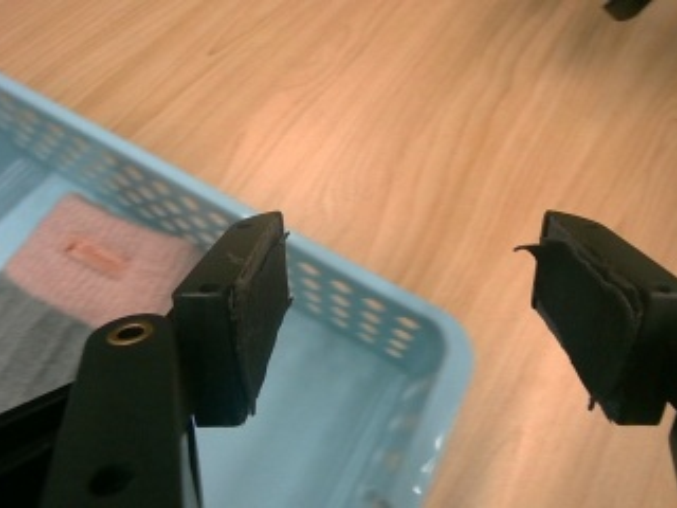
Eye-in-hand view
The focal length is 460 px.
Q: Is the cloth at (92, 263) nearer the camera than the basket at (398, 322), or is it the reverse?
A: basket
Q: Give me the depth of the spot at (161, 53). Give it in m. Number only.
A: 0.332
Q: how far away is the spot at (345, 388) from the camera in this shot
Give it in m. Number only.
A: 0.233
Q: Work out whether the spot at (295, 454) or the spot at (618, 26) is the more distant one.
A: spot at (618, 26)
